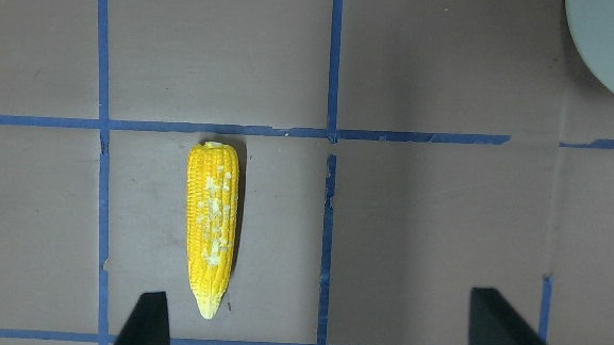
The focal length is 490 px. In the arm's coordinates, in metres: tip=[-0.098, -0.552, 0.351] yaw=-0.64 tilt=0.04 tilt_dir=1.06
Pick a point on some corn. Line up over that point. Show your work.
Corn: at (213, 223)
Spot straight below the gripper: (293, 155)
Gap right in the image ≈ -0.079 m
Gap up in the image ≈ -0.059 m
Image right, in the arm's axes = (cos(yaw), sin(yaw)) = (cos(-0.64), sin(-0.64)) = (0.802, -0.597)
Image up, in the arm's axes = (-sin(yaw), cos(yaw)) = (0.597, 0.802)
Move = gap right * image right + gap up * image up = -0.079 * (0.802, -0.597) + (-0.059) * (0.597, 0.802) = (-0.099, 0.000) m
New position = tip + move = (-0.098, -0.552) + (-0.099, 0.000) = (-0.197, -0.552) m
Distance to move = sqrt((-0.099)^2 + 0.000^2) = 0.099 m
Lined up before the move (within 0.02 m)? 0.099 >= 0.02, so no
